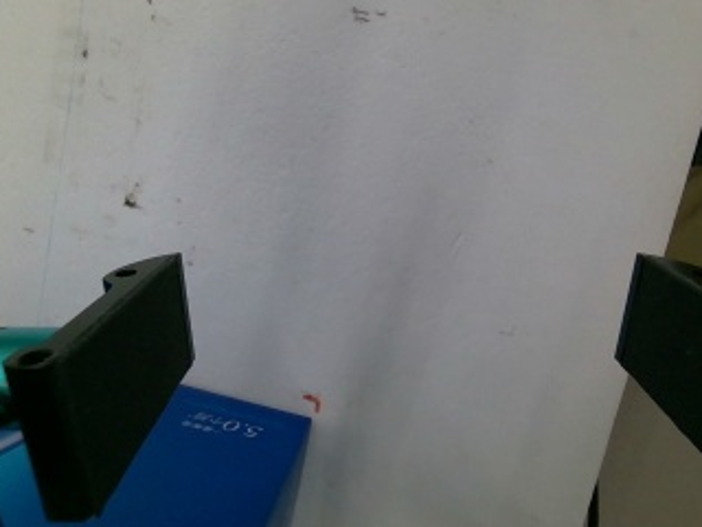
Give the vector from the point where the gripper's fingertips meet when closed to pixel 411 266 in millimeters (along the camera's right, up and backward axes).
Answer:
(17, 6, -117)

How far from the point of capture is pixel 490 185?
0.223 metres

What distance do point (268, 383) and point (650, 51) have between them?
23.8cm

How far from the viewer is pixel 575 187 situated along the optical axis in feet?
0.718

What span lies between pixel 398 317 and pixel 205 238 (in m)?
0.104

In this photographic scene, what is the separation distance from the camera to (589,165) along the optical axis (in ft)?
0.713

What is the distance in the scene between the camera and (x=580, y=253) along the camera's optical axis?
0.726ft

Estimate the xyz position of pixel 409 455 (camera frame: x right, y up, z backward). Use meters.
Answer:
(0.030, -0.097, -0.239)

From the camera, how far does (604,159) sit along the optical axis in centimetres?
21.6

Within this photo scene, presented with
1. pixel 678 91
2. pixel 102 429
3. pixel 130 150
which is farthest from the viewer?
pixel 130 150

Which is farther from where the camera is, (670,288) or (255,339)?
(255,339)

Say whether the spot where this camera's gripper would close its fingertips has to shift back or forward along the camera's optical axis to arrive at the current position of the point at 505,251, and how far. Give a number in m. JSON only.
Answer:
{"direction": "forward", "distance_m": 0.112}

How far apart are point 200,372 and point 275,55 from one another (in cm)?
16.1

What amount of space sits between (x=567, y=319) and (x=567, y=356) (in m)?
0.018

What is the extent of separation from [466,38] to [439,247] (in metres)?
0.097

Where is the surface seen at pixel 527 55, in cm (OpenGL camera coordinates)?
(8.1, 9.5, -21.5)

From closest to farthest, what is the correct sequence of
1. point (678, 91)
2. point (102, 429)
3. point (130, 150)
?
point (102, 429)
point (678, 91)
point (130, 150)

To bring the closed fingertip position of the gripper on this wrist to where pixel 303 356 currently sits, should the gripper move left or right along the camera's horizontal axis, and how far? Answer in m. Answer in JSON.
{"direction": "left", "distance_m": 0.036}

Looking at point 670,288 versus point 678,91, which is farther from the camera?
point 678,91

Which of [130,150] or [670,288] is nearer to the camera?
[670,288]

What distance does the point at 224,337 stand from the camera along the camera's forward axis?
0.243m

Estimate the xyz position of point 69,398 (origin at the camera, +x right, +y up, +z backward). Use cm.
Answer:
(-3.7, -1.8, -6.3)

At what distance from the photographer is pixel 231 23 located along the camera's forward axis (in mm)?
228

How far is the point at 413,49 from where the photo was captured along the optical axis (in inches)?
8.68

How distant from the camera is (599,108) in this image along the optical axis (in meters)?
0.214

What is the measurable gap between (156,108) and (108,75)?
29 mm

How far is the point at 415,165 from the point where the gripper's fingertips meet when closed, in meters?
0.126
